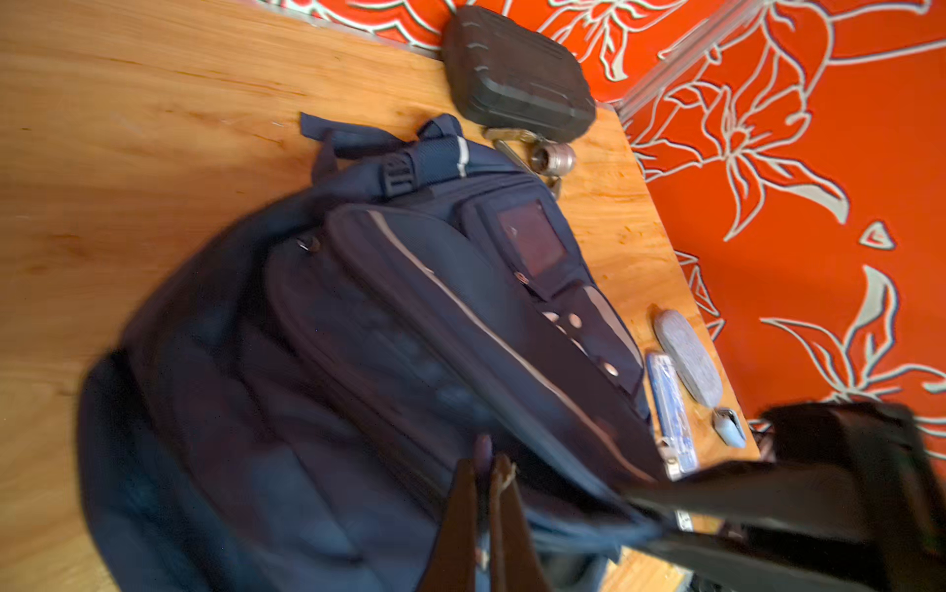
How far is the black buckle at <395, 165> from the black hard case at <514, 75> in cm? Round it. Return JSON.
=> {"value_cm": 24}
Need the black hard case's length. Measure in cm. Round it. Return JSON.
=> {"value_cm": 25}
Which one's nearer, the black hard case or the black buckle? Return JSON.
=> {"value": "black buckle"}
